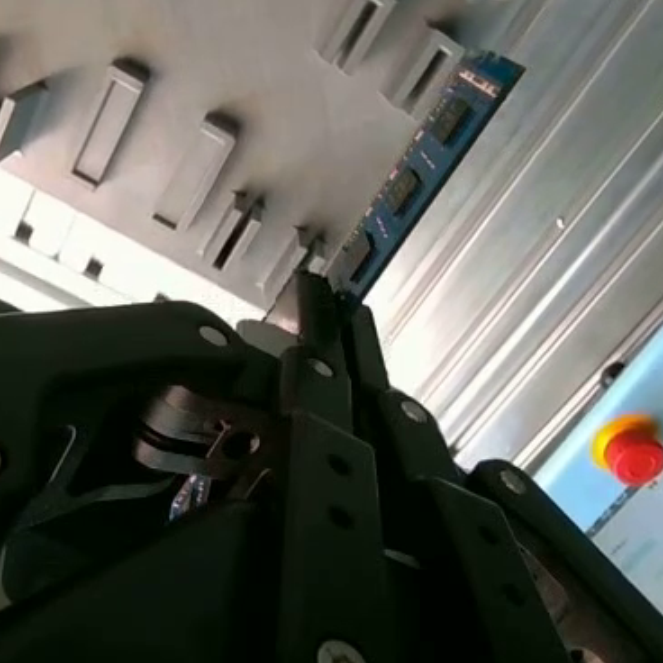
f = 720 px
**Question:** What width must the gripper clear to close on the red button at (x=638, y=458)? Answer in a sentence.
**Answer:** I'd say 30 millimeters.

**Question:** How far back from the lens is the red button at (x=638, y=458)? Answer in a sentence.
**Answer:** It's roughly 366 millimeters from the lens.

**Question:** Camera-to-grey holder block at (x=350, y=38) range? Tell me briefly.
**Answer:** 299 millimeters from the camera.

